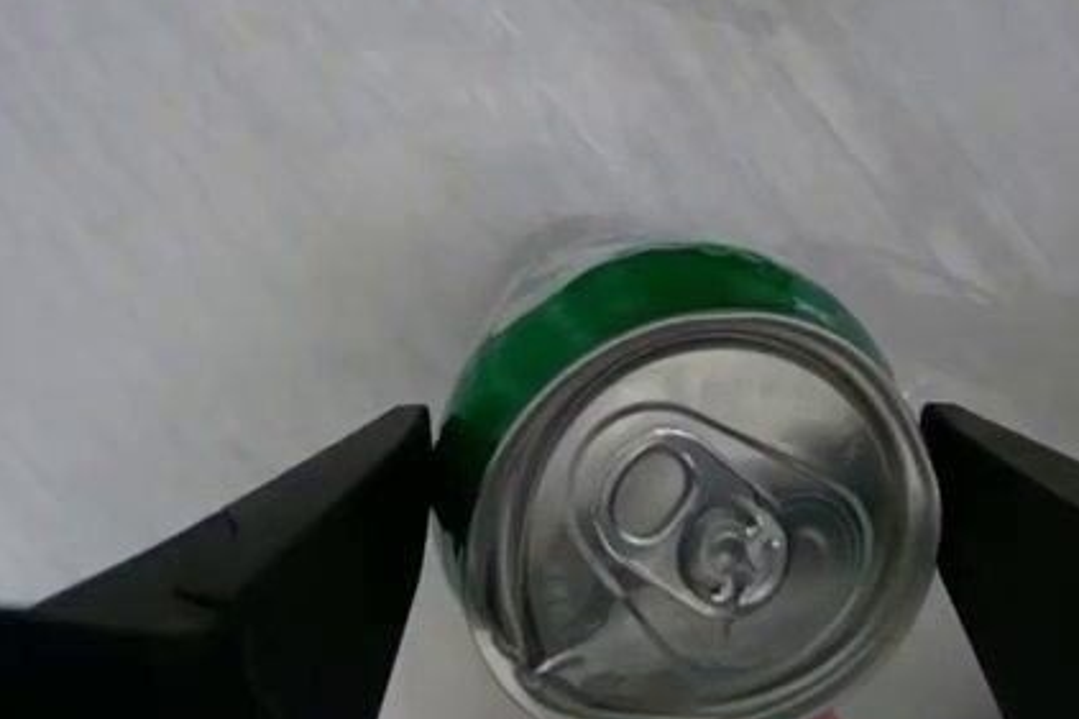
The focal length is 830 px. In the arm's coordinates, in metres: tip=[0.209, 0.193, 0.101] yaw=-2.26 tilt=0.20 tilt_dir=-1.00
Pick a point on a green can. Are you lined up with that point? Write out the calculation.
Green can: at (681, 518)
Going straight down, the gripper lands at: (688, 450)
Gap right in the image ≈ -0.003 m
Gap up in the image ≈ -0.005 m
Image right, in the arm's axes = (cos(yaw), sin(yaw)) = (cos(-2.26), sin(-2.26)) = (-0.636, -0.772)
Image up, in the arm's axes = (-sin(yaw), cos(yaw)) = (0.772, -0.636)
Move = gap right × image right + gap up × image up = -0.003 × (-0.636, -0.772) + (-0.005) × (0.772, -0.636) = (-0.002, 0.005) m
Goal = tip + move = (0.209, 0.193) + (-0.002, 0.005) = (0.207, 0.198) m
Length of the move = √((-0.002)² + 0.005²) = 0.005 m
Lined up (within 0.02 m)? 0.005 < 0.02, so yes
